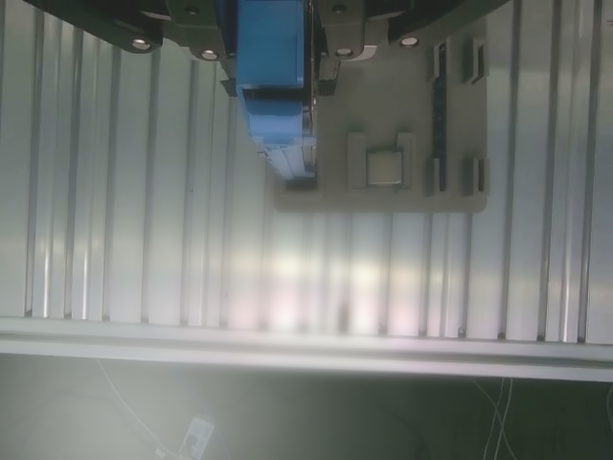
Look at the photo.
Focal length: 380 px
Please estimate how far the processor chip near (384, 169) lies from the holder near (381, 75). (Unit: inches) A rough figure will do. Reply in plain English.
About 4 inches.
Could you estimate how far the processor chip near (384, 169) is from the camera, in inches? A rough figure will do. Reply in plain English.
14 inches, roughly.
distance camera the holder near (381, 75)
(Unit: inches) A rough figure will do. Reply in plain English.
I'd say 15 inches.
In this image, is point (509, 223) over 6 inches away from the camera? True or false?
True.
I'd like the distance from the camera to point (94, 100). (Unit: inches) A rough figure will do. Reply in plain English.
15 inches.
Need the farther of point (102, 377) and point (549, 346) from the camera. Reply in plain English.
Point (102, 377) is the farther one.
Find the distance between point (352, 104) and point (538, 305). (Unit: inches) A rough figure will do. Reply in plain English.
Roughly 11 inches.
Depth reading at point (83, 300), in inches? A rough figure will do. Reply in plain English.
Looks like 15 inches.
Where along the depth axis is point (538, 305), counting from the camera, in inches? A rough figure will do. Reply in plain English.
Maybe 15 inches.
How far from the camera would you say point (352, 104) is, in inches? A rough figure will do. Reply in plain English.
It's roughly 15 inches from the lens.
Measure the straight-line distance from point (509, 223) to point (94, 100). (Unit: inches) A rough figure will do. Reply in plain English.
The distance is about 17 inches.
